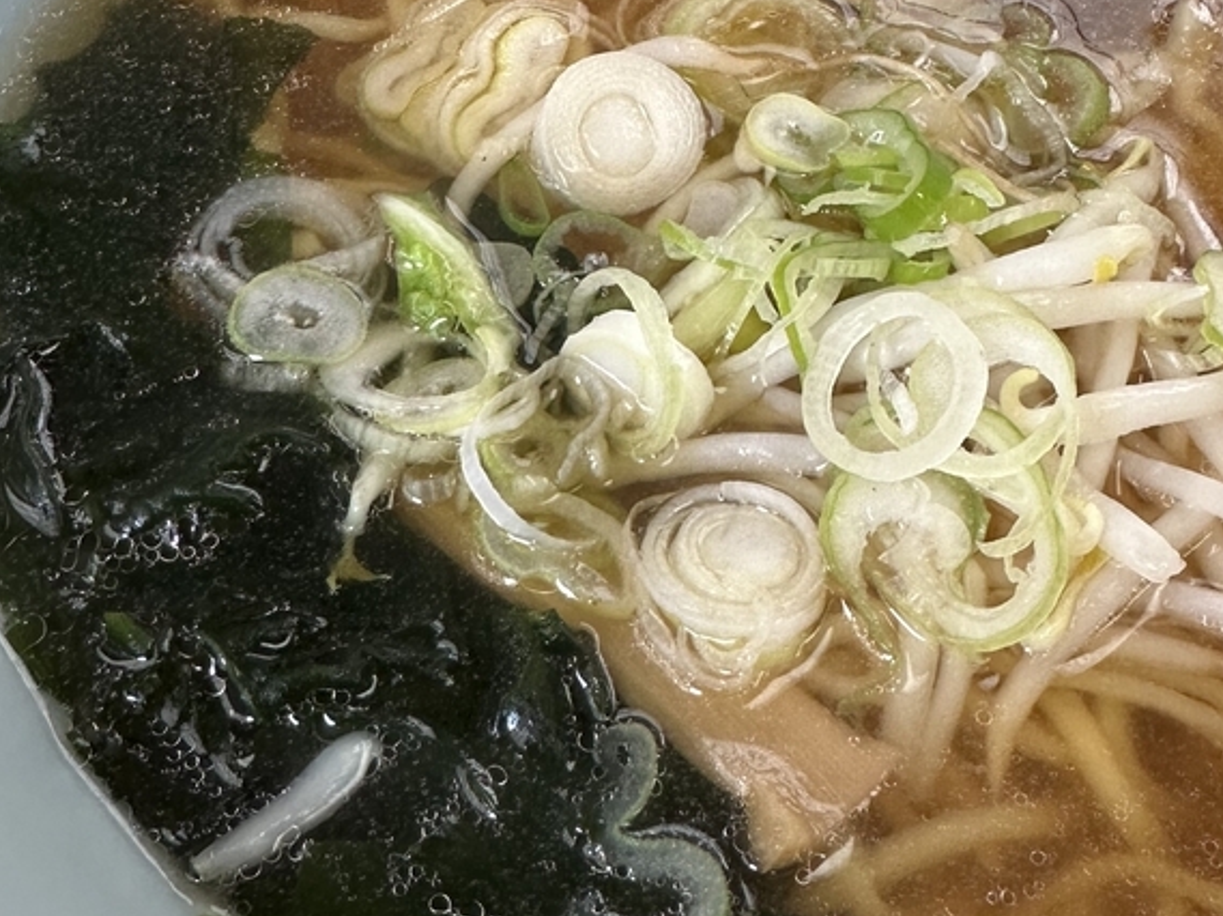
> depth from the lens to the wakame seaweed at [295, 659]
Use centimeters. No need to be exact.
17 centimeters.
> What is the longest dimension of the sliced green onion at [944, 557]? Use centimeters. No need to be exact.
2 centimeters.
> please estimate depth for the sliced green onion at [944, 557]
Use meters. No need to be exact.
0.18 meters.
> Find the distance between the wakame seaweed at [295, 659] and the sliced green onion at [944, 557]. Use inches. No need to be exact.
2 inches.
